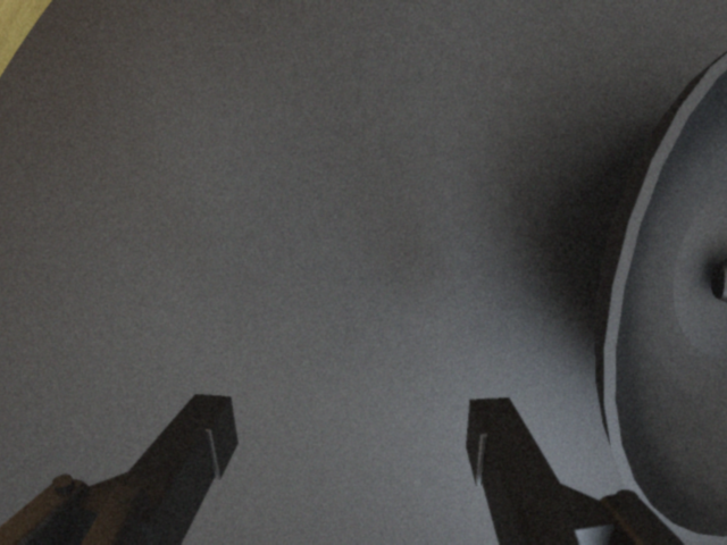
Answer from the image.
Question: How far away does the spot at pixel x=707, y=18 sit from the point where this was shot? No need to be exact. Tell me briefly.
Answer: About 13cm from the camera.

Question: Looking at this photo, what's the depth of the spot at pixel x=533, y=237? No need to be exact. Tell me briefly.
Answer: Estimated at 15cm.

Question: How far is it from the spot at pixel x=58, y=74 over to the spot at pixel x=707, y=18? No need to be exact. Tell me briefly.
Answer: 24cm or so.

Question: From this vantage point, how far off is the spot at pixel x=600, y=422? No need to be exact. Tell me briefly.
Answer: 16cm, roughly.

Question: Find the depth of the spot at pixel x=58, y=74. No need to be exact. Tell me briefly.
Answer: The camera is 15cm from the spot at pixel x=58, y=74.

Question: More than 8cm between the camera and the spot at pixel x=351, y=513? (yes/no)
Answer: yes

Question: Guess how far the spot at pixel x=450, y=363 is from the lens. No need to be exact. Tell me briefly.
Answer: Close to 16cm.

